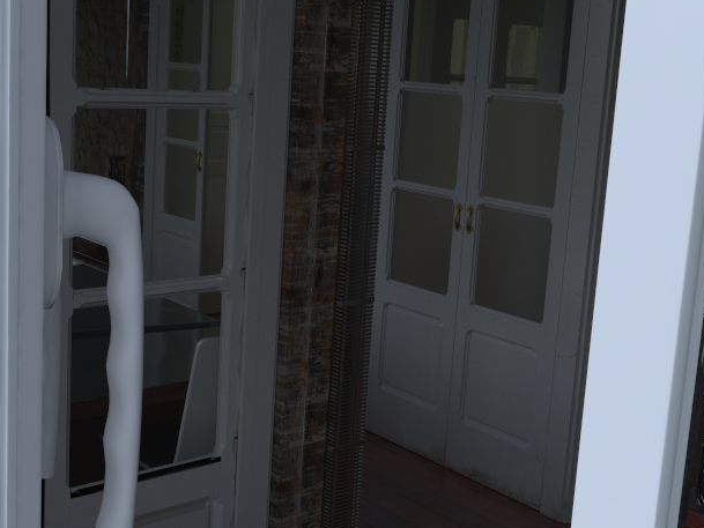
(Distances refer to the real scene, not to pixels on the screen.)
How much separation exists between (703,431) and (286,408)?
125 inches

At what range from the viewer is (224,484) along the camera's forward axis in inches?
99.9

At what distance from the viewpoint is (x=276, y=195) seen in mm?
2457

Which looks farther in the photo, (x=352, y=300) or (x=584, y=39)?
(x=584, y=39)

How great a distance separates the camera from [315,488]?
2716 millimetres

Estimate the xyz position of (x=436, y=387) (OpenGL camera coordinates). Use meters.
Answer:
(0.36, -0.53, -4.44)

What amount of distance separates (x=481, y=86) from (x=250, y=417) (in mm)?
2042

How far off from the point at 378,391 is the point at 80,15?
116 inches

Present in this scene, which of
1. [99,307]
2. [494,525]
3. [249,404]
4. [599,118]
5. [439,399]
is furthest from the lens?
[439,399]

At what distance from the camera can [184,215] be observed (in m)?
2.32

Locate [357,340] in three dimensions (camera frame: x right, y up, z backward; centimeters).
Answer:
(1, -20, -268)

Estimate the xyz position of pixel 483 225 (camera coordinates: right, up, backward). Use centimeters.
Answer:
(53, 16, -416)

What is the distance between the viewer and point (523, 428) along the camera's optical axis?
13.4 feet

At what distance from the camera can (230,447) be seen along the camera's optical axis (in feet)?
8.30

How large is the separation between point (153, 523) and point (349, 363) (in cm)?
64

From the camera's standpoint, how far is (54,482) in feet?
7.28

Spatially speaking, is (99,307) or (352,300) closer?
(99,307)

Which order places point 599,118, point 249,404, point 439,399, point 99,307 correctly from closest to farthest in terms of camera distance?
point 99,307 < point 249,404 < point 599,118 < point 439,399

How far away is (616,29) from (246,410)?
6.54ft

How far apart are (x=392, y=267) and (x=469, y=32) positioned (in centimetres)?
110

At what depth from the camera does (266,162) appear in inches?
95.2

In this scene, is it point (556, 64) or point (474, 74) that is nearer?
point (556, 64)

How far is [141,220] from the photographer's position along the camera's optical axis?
2253mm
